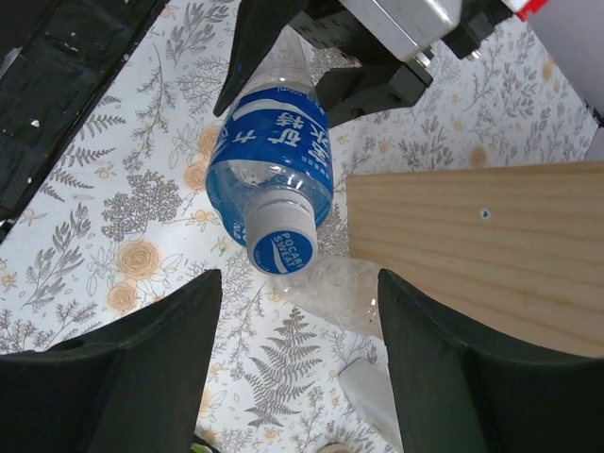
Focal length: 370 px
tool tip to the label located at <281, 252> ... 1.7 cm.
claw tip to the bottle located at <269, 179> distance ... 4.6 cm.
